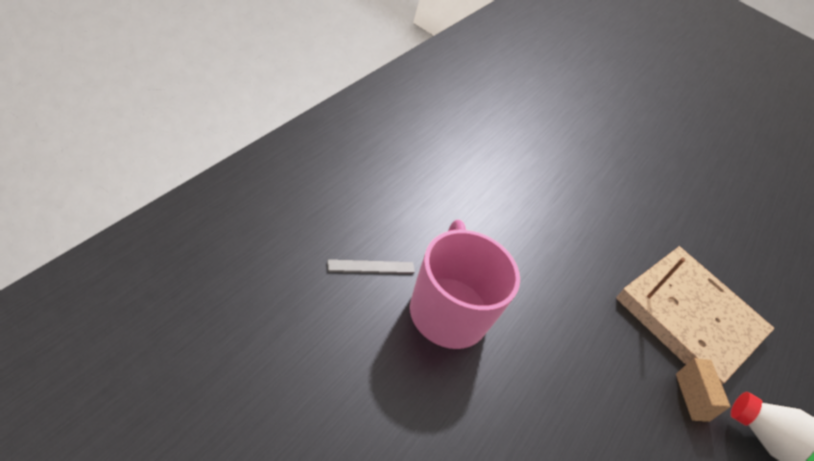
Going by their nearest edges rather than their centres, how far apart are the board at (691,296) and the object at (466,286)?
~0.164 meters.
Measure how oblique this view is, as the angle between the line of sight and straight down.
~43°.
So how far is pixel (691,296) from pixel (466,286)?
~0.270 meters.
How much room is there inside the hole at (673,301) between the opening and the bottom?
~0.004 meters.
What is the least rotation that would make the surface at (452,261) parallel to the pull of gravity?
~4°.
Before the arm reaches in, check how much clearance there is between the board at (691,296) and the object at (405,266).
~0.239 meters.
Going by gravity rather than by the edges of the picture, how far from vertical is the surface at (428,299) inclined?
~3°.
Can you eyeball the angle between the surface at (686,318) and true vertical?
~90°.
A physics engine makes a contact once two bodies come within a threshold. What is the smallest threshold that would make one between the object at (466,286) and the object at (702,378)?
~0.207 meters.
